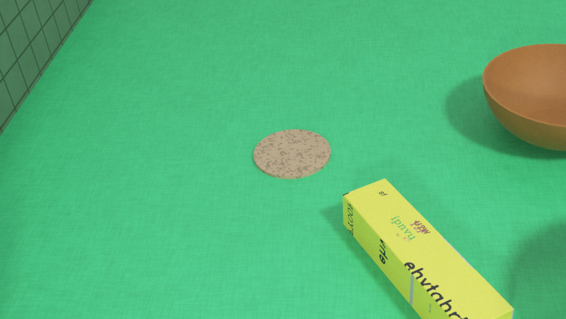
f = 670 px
Q: Give me the depth of the coaster near (292, 154). Measure in cm.
A: 75.0 centimetres from the camera.
Q: How far is point (378, 264) beyond point (436, 301) as seen from the camera (cm)?
A: 8.3 centimetres more distance.
Q: Determine whether point (322, 241) is positioned at a distance of less than 30 centimetres from the camera. Reply YES or NO.
A: NO
Q: Let me check the distance from point (410, 192) to the coaster near (292, 154). Measure in cm.
A: Roughly 14.0 centimetres in a straight line.
Q: How far does point (410, 192) lie from the point of view of this shot (cm)?
A: That's 69.0 centimetres.
Q: Please report the distance between the lens and point (244, 197). Measure in cm.
A: Around 70.5 centimetres.
Q: What's the camera-distance offset of point (194, 121) beyond point (406, 235) (cm)?
A: 23.8 centimetres.
Q: Distance, point (436, 301) to point (406, 235) (cm)?
A: approx 7.5 centimetres
